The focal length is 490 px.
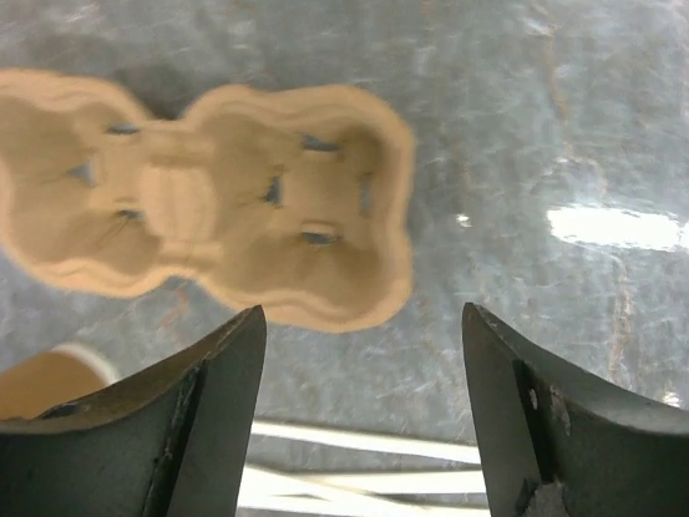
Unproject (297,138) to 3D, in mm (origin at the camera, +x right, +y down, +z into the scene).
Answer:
(-22, -57, 232)

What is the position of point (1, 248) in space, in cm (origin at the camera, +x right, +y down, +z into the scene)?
(-21.5, -0.6, 31.5)

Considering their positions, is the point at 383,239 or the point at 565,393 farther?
the point at 383,239

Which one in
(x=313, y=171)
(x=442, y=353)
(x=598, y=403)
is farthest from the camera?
(x=442, y=353)

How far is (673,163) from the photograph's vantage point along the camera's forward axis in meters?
0.194

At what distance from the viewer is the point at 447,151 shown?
0.218 meters

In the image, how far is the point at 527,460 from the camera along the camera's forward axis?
0.293 ft

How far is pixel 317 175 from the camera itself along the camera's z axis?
237 mm

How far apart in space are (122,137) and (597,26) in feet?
0.746

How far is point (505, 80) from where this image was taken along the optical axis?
7.90 inches

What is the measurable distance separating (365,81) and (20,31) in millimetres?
182

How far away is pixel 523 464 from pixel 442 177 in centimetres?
15.2

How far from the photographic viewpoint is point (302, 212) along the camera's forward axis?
0.246 m

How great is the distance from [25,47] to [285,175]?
0.501 feet

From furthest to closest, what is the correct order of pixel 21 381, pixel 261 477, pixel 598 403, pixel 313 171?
pixel 261 477, pixel 21 381, pixel 313 171, pixel 598 403

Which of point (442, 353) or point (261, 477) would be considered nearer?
point (442, 353)

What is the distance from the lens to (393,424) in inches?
11.17

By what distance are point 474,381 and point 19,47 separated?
278 millimetres

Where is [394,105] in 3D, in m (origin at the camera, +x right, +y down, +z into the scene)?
(0.022, -0.069, 0.217)

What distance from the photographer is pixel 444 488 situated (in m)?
0.287

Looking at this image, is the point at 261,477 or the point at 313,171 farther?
the point at 261,477

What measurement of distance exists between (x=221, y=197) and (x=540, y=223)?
0.143 metres

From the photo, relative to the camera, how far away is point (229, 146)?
0.217 meters
